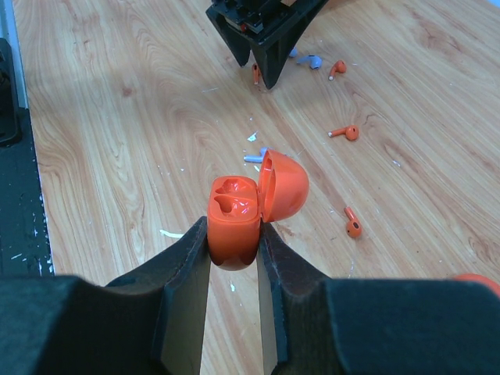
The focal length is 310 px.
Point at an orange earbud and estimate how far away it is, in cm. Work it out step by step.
Pixel: (353, 226)
Edge pixels: (352, 211), (354, 238)
Size in the image = √((354 − 352)² + (238 − 211)²) = 27 px
Physical size ≈ 2.6 cm
Depth = focal length × physical size / size in the image = 310 × 2.6 / 27 = 29.9 cm
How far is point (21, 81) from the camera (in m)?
0.390
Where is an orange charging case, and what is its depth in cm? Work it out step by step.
Pixel: (240, 202)
Edge pixels: (209, 248), (290, 158)
Size in the image = √((290 − 209)² + (248 − 158)²) = 121 px
Physical size ≈ 4.6 cm
Depth = focal length × physical size / size in the image = 310 × 4.6 / 121 = 11.8 cm
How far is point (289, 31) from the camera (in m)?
0.324
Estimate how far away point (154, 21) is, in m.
0.460
